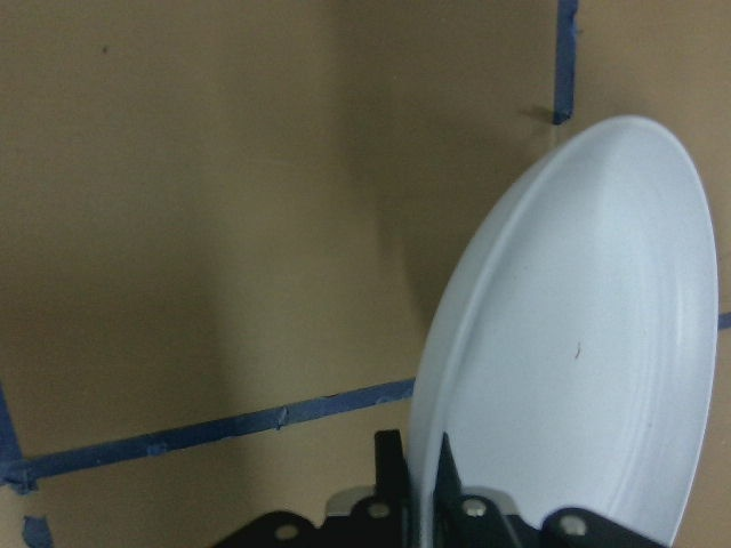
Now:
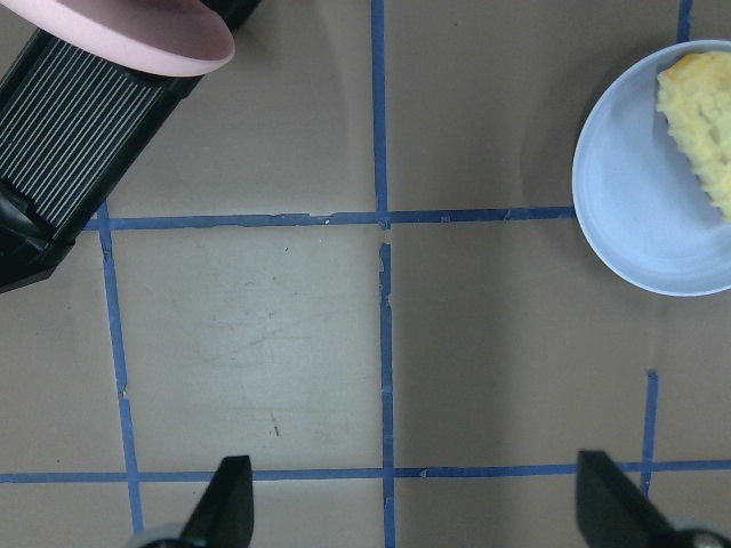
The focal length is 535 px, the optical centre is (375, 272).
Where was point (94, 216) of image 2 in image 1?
out of view
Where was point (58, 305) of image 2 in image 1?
out of view
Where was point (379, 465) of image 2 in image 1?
out of view
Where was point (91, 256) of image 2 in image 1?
out of view
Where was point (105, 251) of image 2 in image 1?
out of view
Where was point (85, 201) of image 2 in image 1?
out of view
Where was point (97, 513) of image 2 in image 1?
out of view
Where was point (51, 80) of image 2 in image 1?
out of view
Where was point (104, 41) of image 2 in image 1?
out of view
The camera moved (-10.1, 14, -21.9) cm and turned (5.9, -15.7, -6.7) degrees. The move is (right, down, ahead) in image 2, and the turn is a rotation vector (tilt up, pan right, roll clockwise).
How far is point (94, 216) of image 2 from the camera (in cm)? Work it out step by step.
Same point in image 1: out of view, so can't triangulate
Estimated depth ≈ 46.2 cm
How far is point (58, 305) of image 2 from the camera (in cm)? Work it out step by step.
Same point in image 1: out of view, so can't triangulate
Estimated depth ≈ 48.2 cm
